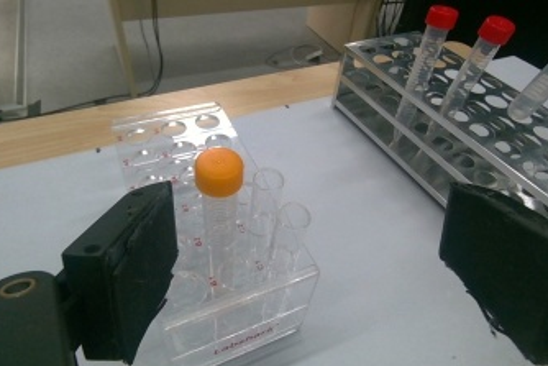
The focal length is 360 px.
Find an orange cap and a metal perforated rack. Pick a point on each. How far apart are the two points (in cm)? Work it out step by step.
Orange cap: at (217, 161), depth ≈ 15.1 cm
Metal perforated rack: at (537, 160), depth ≈ 24.9 cm
Difference in the image plane ≈ 21.1 cm
Depth difference = 24.9 − 15.1 = 9.8 cm
Total distance = √(difference in the image plane² + depth difference²) = √(21.1² + 9.8²) = 23.3 cm
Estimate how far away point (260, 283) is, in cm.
17.1
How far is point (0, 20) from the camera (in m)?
1.979
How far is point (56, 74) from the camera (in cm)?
167.1
